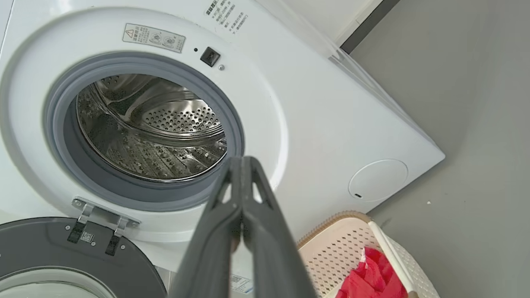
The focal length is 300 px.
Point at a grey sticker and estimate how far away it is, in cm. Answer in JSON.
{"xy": [140, 34], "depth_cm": 40.3}
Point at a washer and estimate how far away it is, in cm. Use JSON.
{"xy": [108, 72], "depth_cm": 43.2}
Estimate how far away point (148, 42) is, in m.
0.41
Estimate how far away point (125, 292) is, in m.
0.57
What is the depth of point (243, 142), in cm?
52.6
